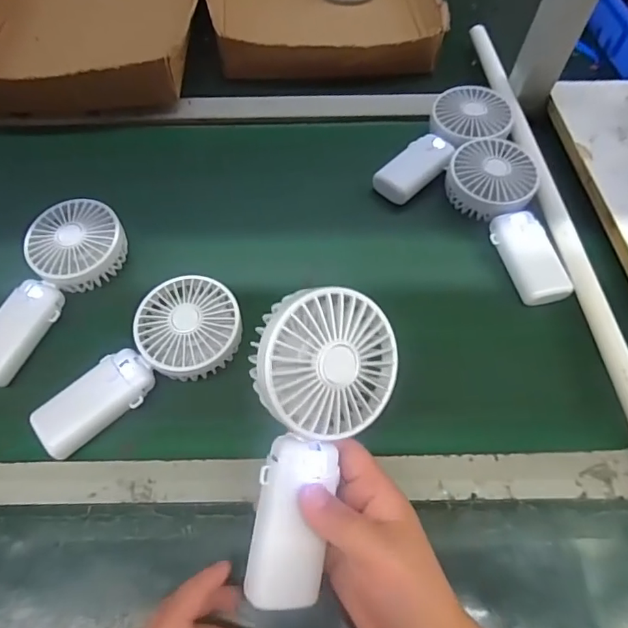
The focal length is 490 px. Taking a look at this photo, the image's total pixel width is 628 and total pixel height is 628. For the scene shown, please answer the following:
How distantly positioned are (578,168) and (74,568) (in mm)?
589

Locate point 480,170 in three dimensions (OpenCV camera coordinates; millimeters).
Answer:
(167, -147, 506)

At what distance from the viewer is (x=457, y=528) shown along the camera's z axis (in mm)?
370

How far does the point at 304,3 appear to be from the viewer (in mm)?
712

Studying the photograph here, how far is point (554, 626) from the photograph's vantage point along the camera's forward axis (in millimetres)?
354

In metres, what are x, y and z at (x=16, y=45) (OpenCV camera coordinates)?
(-0.390, -0.352, 0.598)

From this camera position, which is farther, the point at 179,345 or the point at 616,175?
the point at 616,175

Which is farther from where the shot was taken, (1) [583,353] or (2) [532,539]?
(1) [583,353]

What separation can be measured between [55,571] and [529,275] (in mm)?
450

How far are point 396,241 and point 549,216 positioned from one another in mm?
164

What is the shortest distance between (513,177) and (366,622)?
41.1cm

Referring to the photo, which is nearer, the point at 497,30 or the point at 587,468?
the point at 587,468

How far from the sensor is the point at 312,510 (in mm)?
281

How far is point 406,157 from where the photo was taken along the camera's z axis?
0.523 metres

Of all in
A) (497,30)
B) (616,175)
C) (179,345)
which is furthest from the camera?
(497,30)

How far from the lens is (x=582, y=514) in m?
0.380

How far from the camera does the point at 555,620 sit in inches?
14.00

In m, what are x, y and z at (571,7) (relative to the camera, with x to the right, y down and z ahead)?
(0.255, -0.307, 0.496)

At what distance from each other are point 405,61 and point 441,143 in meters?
0.153

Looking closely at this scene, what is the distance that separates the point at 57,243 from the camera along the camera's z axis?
1.433 feet

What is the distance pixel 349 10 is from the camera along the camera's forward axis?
2.330ft

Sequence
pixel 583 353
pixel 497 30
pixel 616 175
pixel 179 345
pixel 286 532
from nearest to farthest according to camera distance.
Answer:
pixel 286 532
pixel 179 345
pixel 583 353
pixel 616 175
pixel 497 30

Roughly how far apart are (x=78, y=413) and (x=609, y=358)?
17.01 inches
